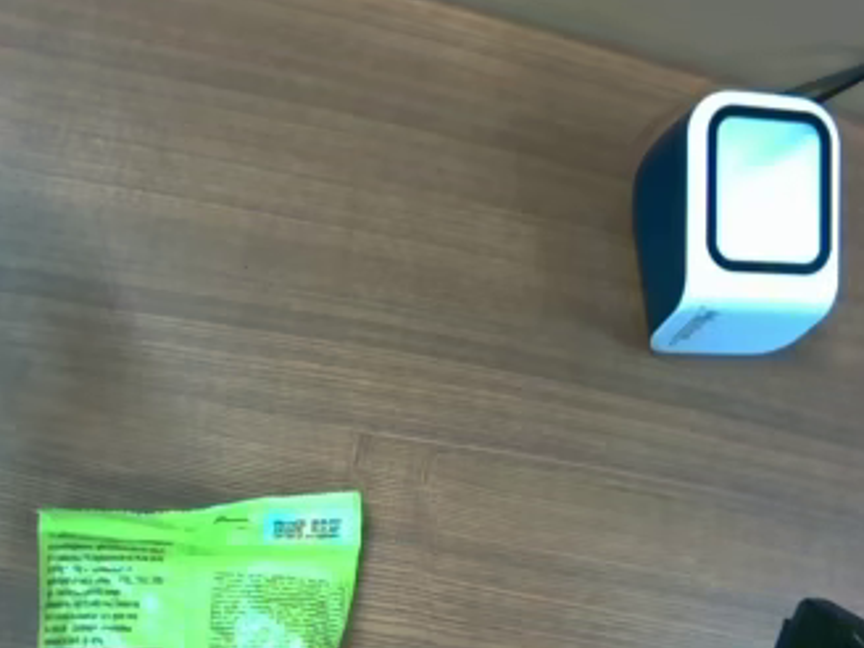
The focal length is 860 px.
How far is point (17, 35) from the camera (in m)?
0.469
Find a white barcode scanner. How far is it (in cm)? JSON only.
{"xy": [736, 183], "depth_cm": 42.8}
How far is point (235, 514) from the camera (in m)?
0.379
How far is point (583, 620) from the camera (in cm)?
41.7
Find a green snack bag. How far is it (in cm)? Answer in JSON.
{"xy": [198, 596], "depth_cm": 36.3}
